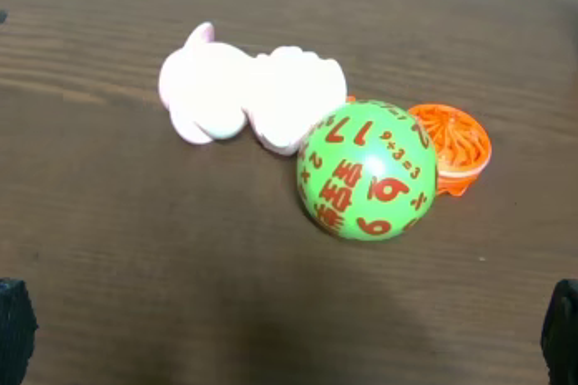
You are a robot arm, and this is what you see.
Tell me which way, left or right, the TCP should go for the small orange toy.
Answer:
right
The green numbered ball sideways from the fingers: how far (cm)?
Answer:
right 3.6 centimetres
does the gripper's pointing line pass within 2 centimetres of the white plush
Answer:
no
